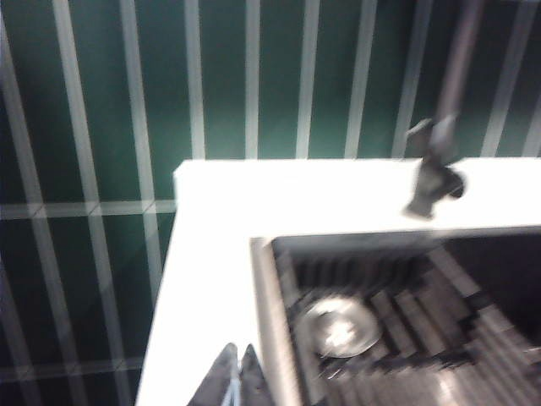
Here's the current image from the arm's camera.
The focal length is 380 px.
Taking depth into account, the spot at pixel [188, 228] and the spot at pixel [217, 167] are 11.6 cm apart.
The spot at pixel [194, 260] lies at a distance from the spot at pixel [41, 187] of about 28.0 cm.
The estimated depth of the spot at pixel [217, 167] from the camera is 56.9 cm.
For the spot at pixel [41, 187] versus the spot at pixel [194, 260], the deeper object is the spot at pixel [41, 187].
